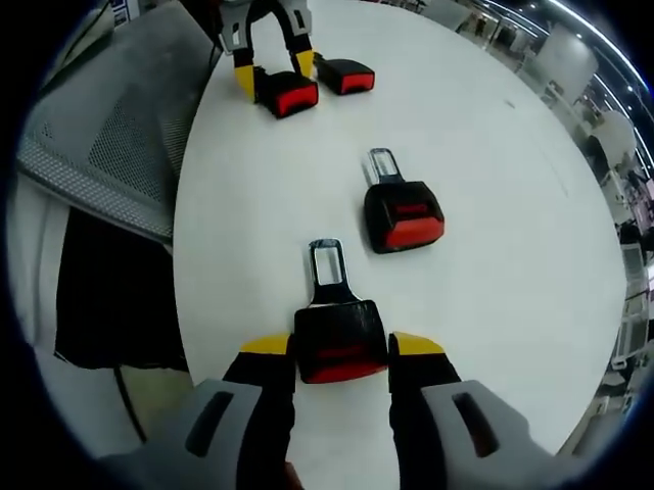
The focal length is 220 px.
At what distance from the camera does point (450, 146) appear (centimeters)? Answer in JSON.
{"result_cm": 21}
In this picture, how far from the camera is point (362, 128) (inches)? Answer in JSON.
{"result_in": 8}
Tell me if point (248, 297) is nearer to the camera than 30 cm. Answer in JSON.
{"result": true}
